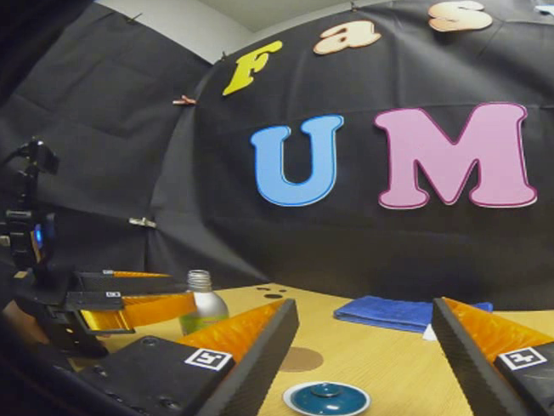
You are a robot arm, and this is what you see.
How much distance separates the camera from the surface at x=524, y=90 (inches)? 10.9 in.
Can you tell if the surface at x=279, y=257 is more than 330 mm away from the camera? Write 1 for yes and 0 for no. 1
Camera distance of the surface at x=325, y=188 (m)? That's 0.652 m.
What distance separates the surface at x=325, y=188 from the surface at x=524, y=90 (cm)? I get 56.8 cm.
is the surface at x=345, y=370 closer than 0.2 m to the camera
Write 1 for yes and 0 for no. 0
